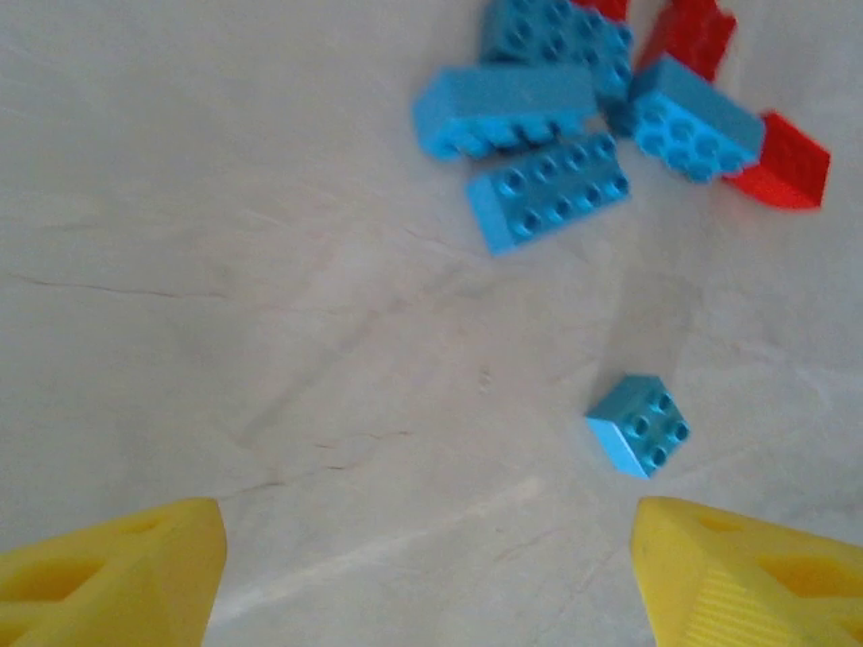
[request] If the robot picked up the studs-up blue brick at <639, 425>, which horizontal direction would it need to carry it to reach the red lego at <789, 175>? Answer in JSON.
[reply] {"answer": "right"}
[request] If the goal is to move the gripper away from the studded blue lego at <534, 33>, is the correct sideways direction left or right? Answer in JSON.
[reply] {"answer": "left"}
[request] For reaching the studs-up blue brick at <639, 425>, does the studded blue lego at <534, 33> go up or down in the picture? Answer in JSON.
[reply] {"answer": "down"}
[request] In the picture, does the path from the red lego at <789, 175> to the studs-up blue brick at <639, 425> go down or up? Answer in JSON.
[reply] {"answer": "down"}
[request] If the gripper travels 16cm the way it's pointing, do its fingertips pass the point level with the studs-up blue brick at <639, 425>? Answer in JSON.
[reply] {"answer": true}
